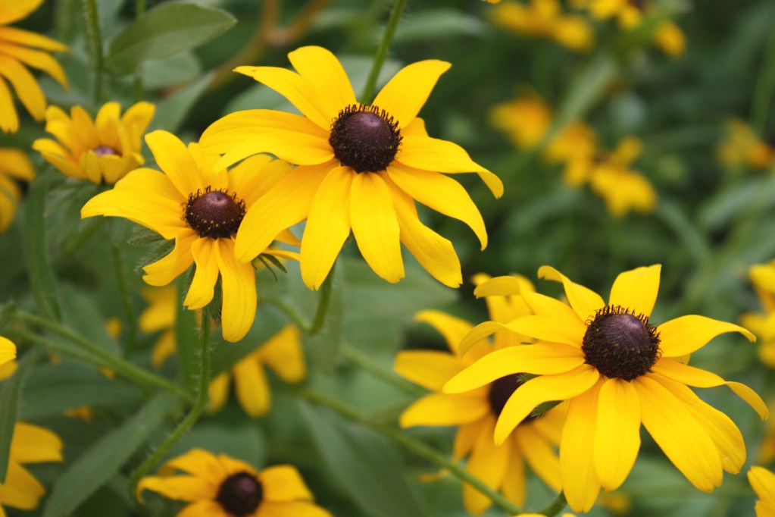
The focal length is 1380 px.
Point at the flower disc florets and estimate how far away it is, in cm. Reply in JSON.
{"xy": [620, 343], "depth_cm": 30.2}
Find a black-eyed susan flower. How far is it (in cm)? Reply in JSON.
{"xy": [351, 167], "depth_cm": 30.9}
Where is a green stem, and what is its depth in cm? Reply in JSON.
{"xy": [189, 418], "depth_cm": 31.9}
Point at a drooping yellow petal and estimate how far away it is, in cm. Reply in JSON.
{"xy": [326, 226], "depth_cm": 29.5}
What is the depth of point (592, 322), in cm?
31.0
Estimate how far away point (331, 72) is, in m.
0.316
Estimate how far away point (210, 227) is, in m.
0.305
